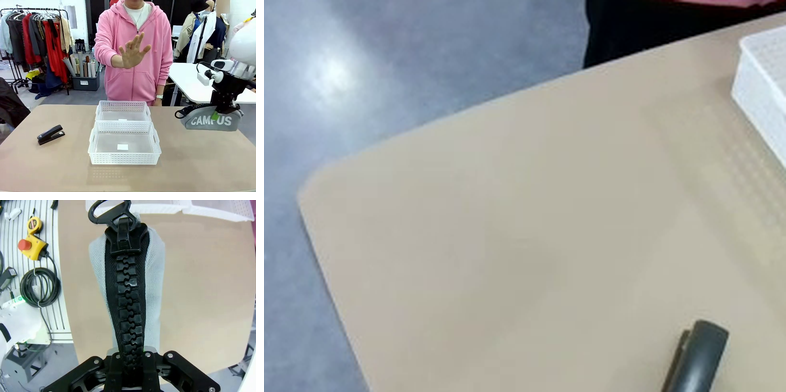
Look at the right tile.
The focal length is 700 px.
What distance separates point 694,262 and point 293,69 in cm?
158.1

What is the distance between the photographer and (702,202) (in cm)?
62.2

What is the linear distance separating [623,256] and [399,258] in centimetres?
19.1

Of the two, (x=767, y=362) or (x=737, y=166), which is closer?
(x=767, y=362)

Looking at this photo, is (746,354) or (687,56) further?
(687,56)

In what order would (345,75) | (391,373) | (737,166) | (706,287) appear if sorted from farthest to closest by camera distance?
1. (345,75)
2. (737,166)
3. (706,287)
4. (391,373)

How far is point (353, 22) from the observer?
1986mm

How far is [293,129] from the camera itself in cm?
177.5

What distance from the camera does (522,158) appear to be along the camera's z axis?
0.64 m

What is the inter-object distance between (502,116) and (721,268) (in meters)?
0.25

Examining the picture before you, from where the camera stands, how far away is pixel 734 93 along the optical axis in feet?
2.23

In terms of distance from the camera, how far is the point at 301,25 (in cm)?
197.9

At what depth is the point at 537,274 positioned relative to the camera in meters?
0.58

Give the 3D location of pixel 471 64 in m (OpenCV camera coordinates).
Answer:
(-0.151, -0.362, 1.905)

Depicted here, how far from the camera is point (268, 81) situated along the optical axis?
186.1 centimetres

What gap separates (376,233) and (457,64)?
1.37 m

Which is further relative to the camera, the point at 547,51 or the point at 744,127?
the point at 547,51

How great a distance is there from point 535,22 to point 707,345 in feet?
5.31

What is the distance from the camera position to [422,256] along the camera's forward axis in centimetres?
58.6

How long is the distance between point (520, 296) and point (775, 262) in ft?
0.75

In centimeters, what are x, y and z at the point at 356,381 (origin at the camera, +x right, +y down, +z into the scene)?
(-36.9, 38.6, 143.3)

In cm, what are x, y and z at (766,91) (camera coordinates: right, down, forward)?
(22.1, -10.1, 61.9)

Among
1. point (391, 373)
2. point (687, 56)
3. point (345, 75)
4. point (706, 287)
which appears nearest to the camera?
point (391, 373)
